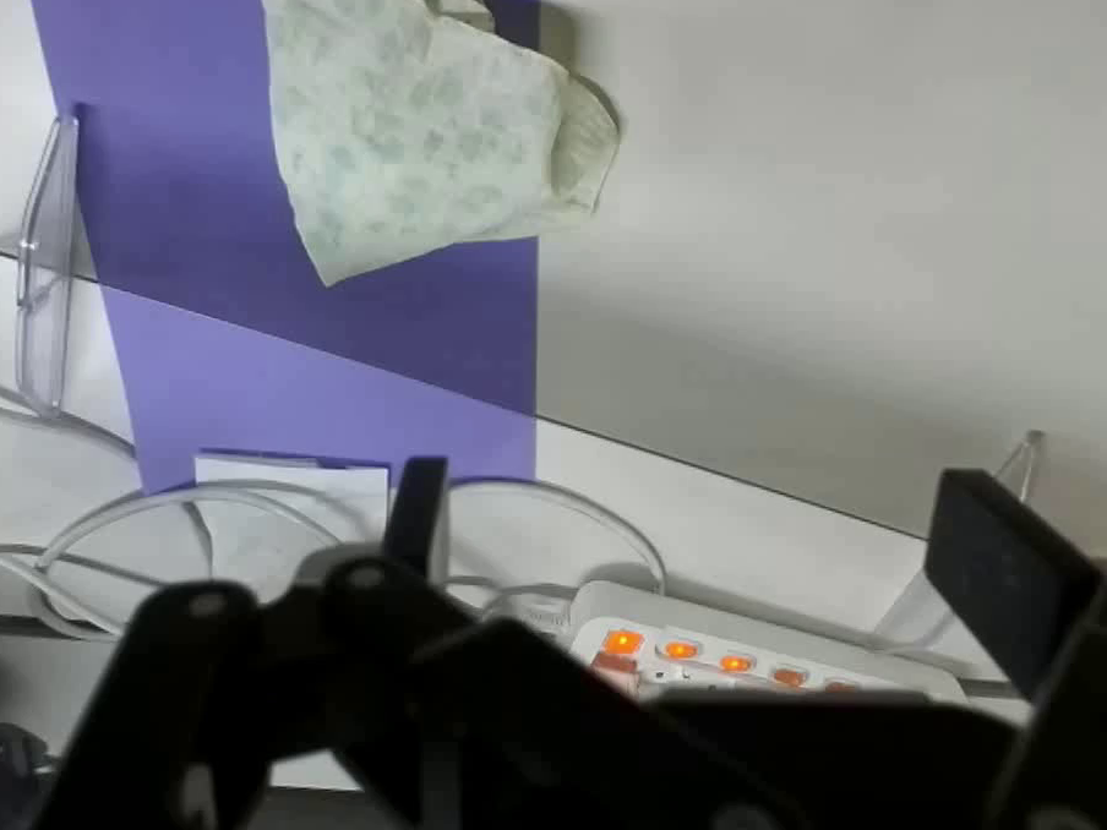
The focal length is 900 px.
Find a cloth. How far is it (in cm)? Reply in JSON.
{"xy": [442, 136], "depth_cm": 44.0}
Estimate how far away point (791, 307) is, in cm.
54.4
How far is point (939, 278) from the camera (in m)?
0.536
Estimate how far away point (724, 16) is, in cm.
46.1
